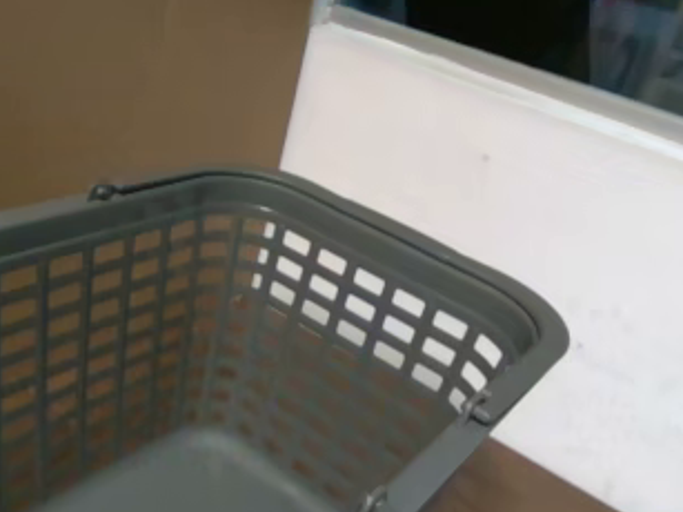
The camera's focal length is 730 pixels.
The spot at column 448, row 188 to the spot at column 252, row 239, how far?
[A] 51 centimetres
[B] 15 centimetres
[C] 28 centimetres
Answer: C
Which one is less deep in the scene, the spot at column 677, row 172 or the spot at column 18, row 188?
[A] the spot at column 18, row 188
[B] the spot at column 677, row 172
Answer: A
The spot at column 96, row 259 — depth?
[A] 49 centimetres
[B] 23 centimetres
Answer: A
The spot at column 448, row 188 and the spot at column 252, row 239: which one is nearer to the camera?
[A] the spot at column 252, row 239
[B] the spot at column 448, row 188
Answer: A
